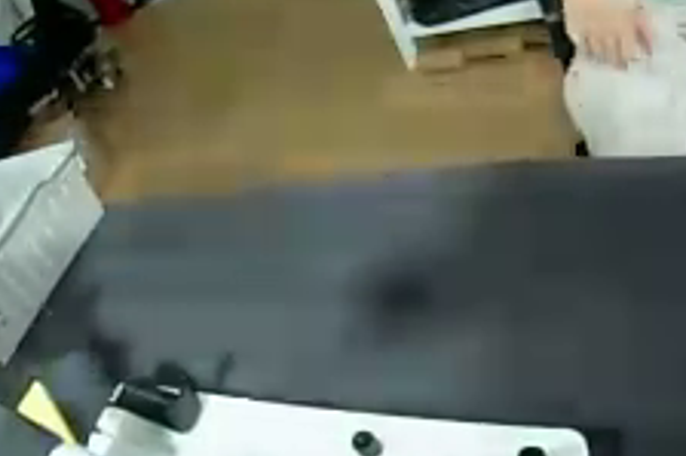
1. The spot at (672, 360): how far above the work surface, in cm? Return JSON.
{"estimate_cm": 0.0}
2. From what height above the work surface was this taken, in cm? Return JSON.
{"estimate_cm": 26.2}
